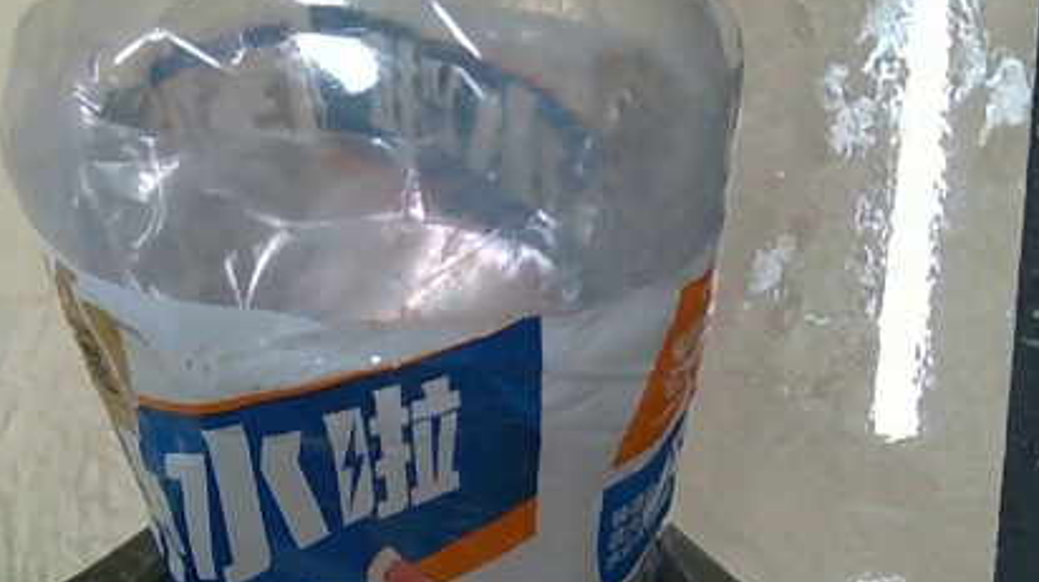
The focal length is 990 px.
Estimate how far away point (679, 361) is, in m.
0.086
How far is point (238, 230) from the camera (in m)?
0.081
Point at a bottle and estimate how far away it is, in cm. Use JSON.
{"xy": [364, 301], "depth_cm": 7.8}
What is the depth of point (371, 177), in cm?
8.4
